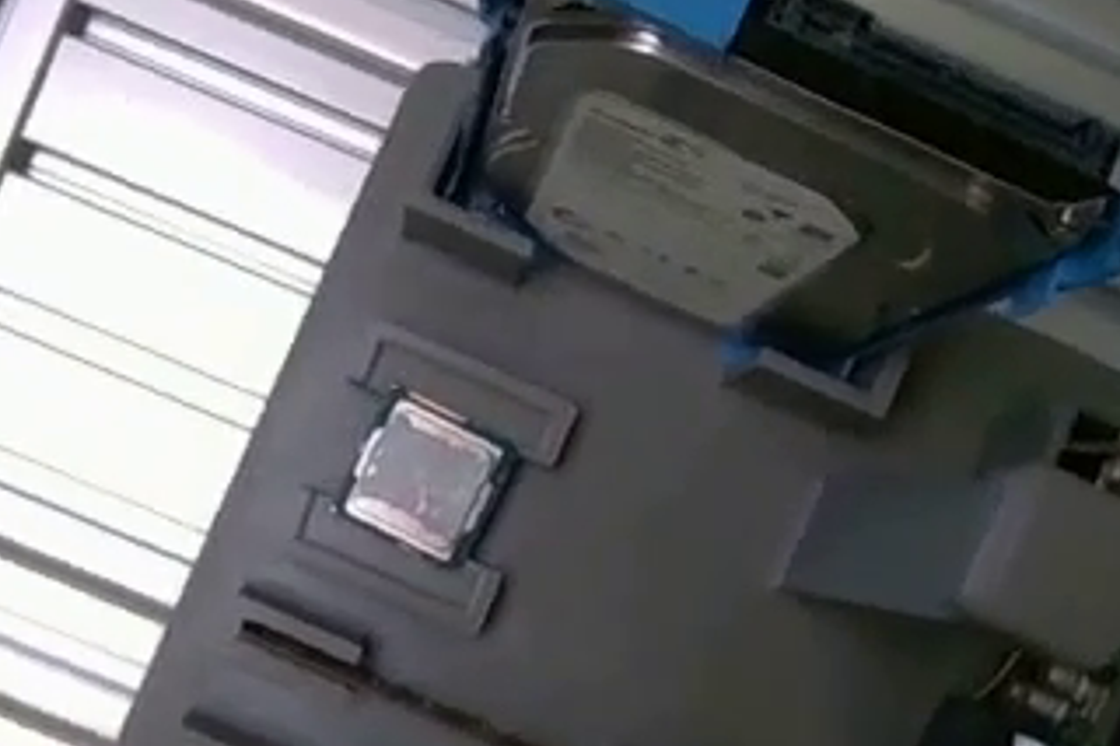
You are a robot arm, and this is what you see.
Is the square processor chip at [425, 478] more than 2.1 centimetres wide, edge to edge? Yes.
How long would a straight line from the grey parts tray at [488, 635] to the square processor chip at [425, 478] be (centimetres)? 4.6
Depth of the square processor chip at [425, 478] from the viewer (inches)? 13.9
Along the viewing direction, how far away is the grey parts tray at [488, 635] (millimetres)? 366
